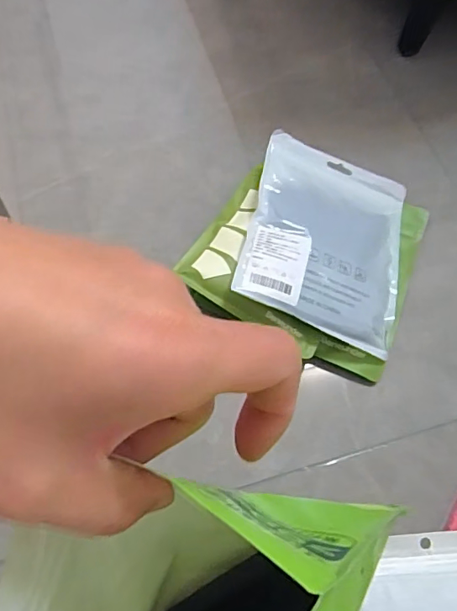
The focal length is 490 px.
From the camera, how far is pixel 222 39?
689 mm

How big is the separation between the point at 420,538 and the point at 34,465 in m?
0.340

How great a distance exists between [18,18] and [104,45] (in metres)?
0.115

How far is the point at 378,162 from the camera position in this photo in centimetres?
57.8

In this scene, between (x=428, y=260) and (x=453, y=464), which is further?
(x=428, y=260)

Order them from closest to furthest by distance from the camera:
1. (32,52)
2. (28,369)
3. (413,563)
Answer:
(28,369) → (413,563) → (32,52)

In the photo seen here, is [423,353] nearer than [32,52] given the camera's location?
Yes

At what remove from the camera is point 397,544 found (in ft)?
1.175

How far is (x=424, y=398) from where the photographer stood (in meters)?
0.447

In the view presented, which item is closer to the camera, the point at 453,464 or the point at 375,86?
the point at 453,464

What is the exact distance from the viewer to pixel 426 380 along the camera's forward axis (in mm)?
457

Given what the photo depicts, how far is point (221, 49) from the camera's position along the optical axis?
68.1cm

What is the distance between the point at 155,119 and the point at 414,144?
1.053 feet

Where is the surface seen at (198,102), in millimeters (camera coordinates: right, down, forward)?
(-37, -249, 598)

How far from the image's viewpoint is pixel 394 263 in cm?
49.5

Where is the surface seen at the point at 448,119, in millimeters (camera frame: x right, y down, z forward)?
(284, -239, 629)

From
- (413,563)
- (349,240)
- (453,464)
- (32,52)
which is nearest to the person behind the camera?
(413,563)

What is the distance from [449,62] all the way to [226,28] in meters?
0.313

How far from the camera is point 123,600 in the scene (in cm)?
20.2

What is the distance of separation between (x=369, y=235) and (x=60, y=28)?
1.646 feet

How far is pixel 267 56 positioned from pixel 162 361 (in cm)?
65.1

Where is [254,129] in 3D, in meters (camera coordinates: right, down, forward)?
(0.031, -0.209, 0.578)

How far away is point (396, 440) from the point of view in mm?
424
